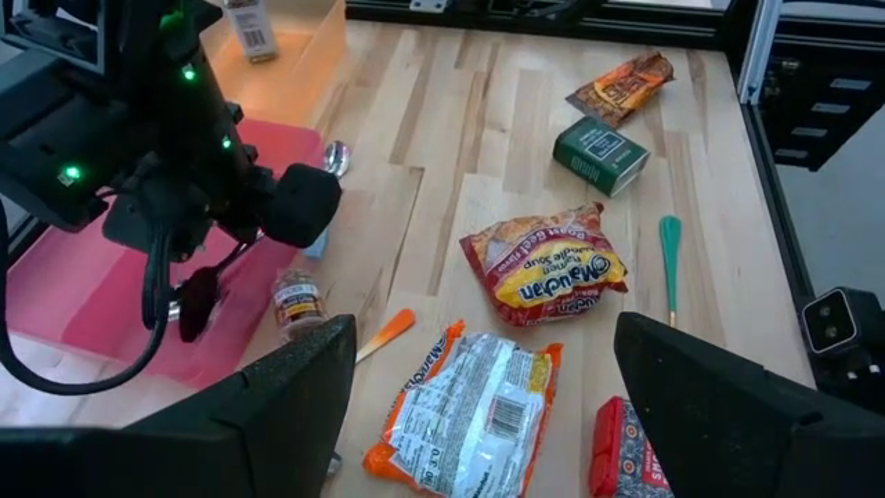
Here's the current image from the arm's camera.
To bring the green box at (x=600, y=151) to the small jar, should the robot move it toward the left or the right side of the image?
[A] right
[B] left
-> B
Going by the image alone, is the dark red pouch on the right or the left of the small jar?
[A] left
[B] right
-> B
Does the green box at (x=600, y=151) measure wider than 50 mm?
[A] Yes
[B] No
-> A
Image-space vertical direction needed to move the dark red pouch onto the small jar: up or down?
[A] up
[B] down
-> B
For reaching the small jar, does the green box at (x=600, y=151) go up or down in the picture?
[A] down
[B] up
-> A
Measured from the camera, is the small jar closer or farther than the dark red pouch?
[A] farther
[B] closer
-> B
